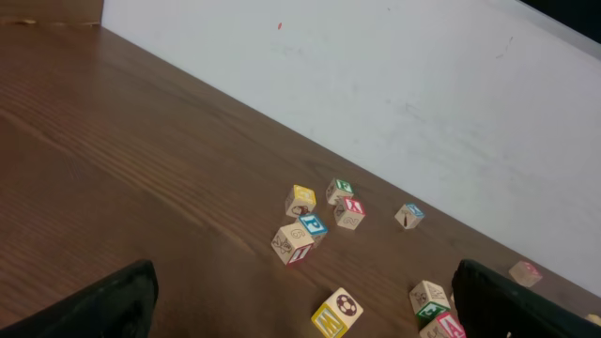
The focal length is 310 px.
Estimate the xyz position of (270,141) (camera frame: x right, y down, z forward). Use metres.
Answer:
(-0.056, -0.050, 0.545)

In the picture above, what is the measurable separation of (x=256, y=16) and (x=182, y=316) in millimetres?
508

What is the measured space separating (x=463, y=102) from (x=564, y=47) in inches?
6.27

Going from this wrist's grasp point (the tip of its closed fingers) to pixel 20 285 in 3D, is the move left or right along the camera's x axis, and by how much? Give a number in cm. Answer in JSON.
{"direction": "left", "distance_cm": 19.2}

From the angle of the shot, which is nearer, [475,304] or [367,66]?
[475,304]

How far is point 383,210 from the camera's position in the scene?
1.706ft

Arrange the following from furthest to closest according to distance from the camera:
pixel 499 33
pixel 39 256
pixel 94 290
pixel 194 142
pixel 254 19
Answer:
pixel 254 19
pixel 499 33
pixel 194 142
pixel 39 256
pixel 94 290

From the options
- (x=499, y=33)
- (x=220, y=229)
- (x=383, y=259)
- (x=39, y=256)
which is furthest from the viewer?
(x=499, y=33)

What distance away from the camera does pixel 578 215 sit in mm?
575

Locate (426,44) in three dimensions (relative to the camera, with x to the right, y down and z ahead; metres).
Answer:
(0.211, -0.211, 0.513)

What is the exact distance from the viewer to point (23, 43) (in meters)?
0.45

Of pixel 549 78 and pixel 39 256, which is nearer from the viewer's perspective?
pixel 39 256

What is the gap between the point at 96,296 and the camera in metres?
0.07

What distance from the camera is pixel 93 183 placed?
0.30 metres

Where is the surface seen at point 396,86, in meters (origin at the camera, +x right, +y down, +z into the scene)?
(0.171, -0.150, 0.553)

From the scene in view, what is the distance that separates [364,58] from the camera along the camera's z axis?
545 mm

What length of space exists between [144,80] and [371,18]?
1.324 feet

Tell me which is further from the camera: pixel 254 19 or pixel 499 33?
pixel 254 19

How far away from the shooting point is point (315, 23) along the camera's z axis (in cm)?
53.9

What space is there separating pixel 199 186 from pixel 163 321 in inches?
6.67

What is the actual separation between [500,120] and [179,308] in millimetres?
572

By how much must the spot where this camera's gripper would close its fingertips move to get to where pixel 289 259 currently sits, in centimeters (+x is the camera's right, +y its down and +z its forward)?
(-1.2, 6.1, 22.5)

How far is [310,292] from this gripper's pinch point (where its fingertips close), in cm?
23.6

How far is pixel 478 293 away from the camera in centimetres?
8.0

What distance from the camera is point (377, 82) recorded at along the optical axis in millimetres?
556

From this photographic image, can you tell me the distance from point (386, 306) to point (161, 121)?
38.7cm

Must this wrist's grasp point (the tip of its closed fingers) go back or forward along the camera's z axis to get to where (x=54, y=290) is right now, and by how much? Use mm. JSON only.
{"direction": "forward", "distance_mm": 119}
